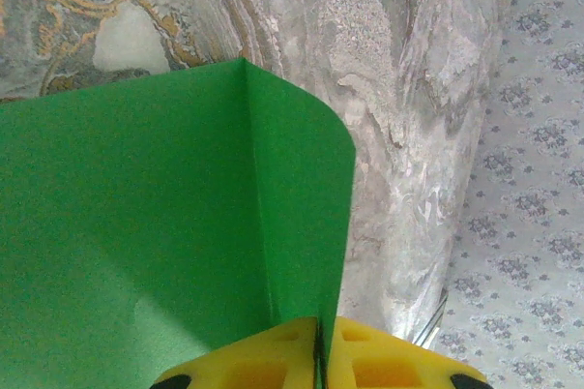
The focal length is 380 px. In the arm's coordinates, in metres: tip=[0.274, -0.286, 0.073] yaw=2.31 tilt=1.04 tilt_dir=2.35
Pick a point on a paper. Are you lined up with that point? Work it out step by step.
Paper: pixel (144, 233)
Where the gripper would land if it went straight down: (171, 272)
Offset right in the image ≈ -0.005 m
Offset up in the image ≈ 0.017 m
Image right, in the arm's axes = (cos(yaw), sin(yaw)) = (cos(2.31), sin(2.31)) = (-0.674, 0.739)
Image up, in the arm's axes = (-sin(yaw), cos(yaw)) = (-0.739, -0.674)
Move = offset right · image right + offset up · image up = -0.005 · (-0.674, 0.739) + 0.017 · (-0.739, -0.674) = (-0.009, -0.015) m
Target = tip + move = (0.274, -0.286) + (-0.009, -0.015) = (0.265, -0.301) m
Length of the move = √((-0.009)² + (-0.015)²) = 0.017 m
Lined up (within 0.02 m)? 0.017 < 0.02, so yes
